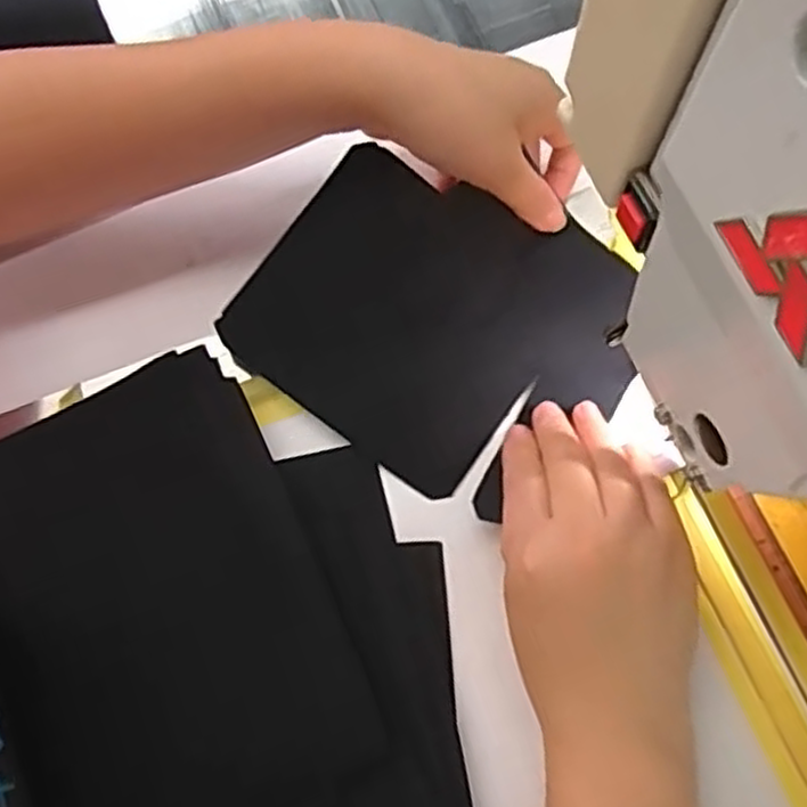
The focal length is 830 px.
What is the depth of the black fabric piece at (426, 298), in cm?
38.4
